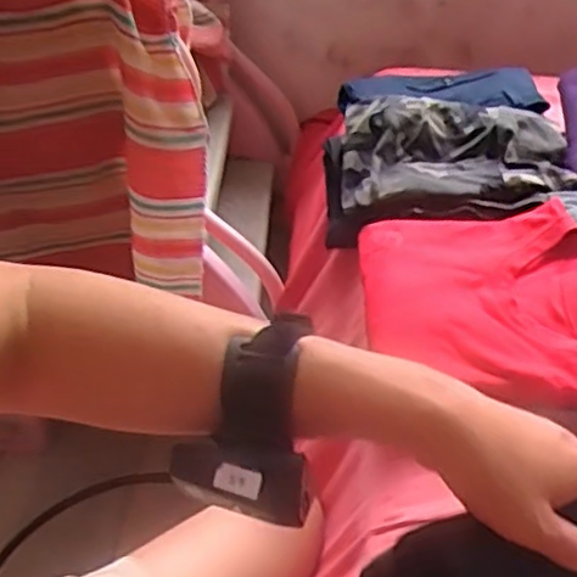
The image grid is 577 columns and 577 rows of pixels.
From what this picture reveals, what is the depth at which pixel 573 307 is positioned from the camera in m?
0.703

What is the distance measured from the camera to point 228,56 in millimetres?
1189

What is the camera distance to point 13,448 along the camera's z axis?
4.459 feet

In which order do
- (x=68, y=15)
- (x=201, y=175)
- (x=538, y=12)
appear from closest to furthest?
(x=68, y=15), (x=201, y=175), (x=538, y=12)

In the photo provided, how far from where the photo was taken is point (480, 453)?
0.374 m

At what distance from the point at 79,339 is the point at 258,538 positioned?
0.385m

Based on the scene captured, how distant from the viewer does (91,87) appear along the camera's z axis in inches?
31.72

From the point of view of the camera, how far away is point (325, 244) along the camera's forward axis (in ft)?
3.036

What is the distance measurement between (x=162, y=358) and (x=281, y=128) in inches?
38.41

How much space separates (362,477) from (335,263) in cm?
29.5

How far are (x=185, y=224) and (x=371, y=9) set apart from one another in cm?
59.4

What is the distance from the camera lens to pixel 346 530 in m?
0.701

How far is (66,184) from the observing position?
87.2 centimetres

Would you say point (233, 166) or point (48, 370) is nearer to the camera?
point (48, 370)

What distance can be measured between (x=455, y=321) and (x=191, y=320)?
35.0 centimetres

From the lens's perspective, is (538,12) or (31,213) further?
(538,12)

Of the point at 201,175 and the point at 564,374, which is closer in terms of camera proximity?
the point at 564,374

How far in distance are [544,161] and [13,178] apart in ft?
1.908

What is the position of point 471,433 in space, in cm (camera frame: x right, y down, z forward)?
(8.7, 6.9, 37.3)

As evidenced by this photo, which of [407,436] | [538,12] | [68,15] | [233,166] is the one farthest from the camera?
[233,166]

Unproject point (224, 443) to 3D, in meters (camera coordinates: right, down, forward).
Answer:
(-0.032, 0.078, 0.399)

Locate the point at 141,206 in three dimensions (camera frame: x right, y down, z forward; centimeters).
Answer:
(-15.9, -9.0, 85.6)

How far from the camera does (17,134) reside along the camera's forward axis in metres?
0.833
